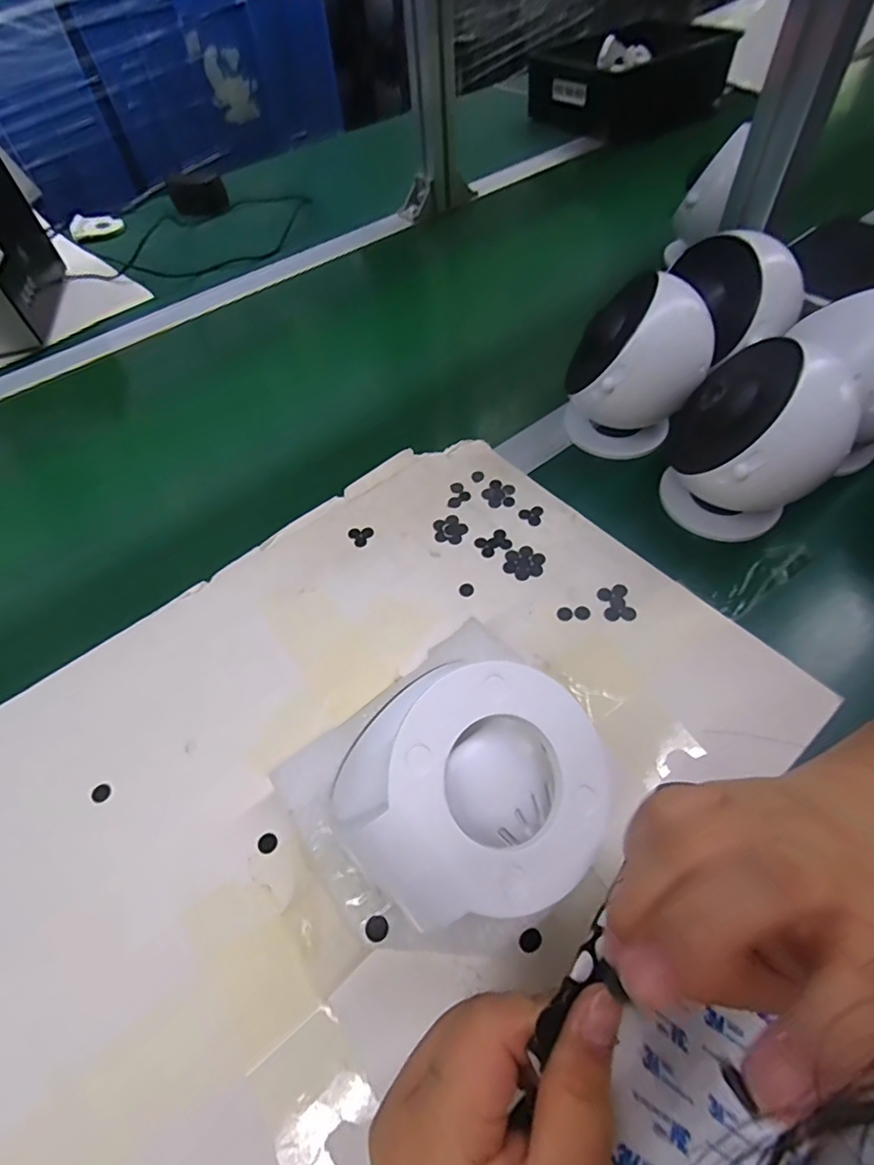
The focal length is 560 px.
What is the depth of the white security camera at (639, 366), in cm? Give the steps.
Edge pixels: (690, 285), (580, 450)
Physical size: about 15.1 cm
Size in the image = sqrt((690 - 580)^2 + (450 - 285)^2) = 198 px
Distance = focal length * physical size / size in the image = 560 * 15.1 / 198 = 42.7 cm
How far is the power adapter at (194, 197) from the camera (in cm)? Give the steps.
Edge pixels: (168, 194), (228, 194)
Physical size: about 8.8 cm
Size in the image = 228 - 168 = 60 px
Distance = focal length * physical size / size in the image = 560 * 8.8 / 60 = 82.1 cm
